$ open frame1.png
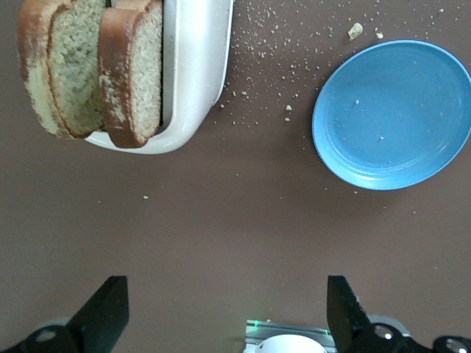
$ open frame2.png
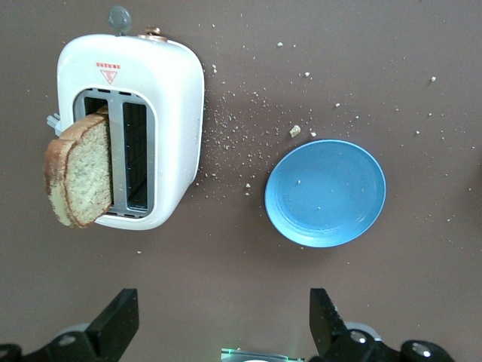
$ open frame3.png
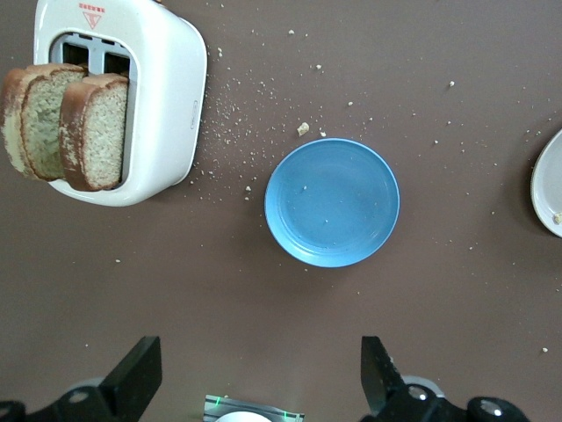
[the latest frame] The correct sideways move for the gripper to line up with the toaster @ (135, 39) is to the left.
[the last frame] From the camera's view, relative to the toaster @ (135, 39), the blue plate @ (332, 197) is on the right.
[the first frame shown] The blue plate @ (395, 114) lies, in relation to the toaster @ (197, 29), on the right side of it in the image.
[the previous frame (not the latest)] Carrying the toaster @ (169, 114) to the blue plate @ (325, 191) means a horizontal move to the right in the frame.
